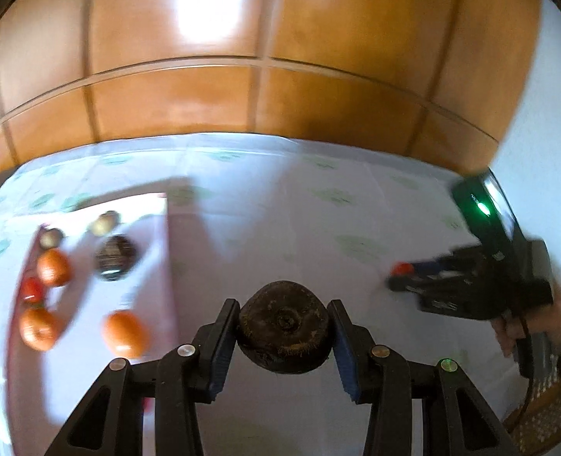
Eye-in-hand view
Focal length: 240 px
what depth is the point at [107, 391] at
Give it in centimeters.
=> 4 centimeters.
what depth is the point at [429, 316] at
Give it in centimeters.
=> 21 centimeters.
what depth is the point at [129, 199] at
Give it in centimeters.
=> 23 centimeters.
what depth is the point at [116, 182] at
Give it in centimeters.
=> 29 centimeters.
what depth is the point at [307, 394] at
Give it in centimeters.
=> 15 centimeters.
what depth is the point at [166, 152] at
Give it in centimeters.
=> 37 centimeters.
